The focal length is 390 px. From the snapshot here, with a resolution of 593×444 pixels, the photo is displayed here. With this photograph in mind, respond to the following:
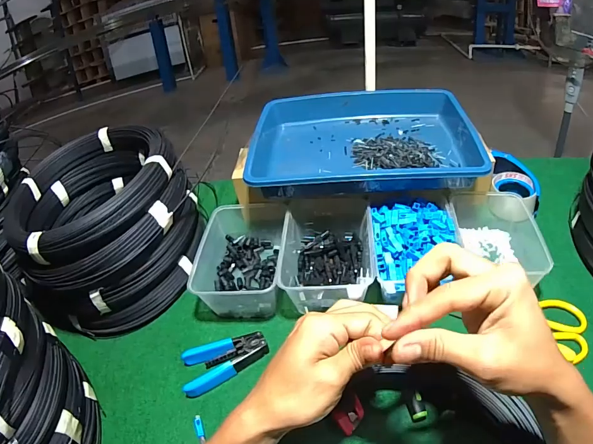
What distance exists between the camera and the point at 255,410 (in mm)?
244

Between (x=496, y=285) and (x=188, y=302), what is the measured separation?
0.448 m

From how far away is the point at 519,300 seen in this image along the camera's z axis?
0.647 feet

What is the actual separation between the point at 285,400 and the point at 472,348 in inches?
4.94

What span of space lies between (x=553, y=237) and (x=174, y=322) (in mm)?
613

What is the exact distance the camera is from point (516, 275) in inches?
8.00

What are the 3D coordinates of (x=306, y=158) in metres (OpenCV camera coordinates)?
(0.014, -0.101, 0.616)

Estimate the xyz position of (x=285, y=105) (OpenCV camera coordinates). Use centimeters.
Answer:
(-2.5, -22.0, 71.8)

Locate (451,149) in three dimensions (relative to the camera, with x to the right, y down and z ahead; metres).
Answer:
(0.251, -0.121, 0.595)

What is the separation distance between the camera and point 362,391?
1.328ft

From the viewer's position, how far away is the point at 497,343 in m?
0.193

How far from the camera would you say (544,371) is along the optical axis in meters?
0.183

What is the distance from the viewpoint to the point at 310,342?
256mm

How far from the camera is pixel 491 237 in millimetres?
547

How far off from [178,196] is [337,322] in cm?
36.1

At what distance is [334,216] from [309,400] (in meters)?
0.369

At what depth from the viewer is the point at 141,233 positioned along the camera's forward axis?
488mm

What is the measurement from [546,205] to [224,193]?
1.993 feet
